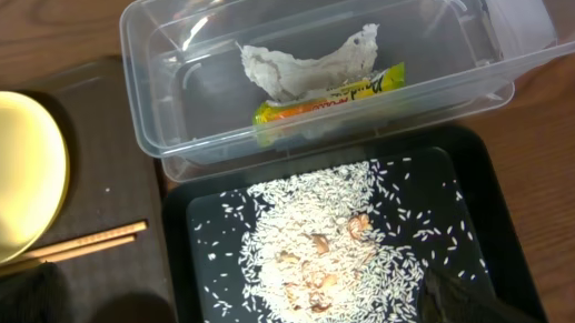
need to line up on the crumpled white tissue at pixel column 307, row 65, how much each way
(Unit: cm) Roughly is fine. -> right: 6 and up: 2
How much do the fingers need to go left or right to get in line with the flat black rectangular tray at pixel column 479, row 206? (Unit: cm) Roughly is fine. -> right: 20
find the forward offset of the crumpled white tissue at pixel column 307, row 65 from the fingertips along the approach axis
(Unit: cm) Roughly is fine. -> 27
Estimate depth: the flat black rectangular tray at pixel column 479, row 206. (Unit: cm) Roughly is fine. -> 29
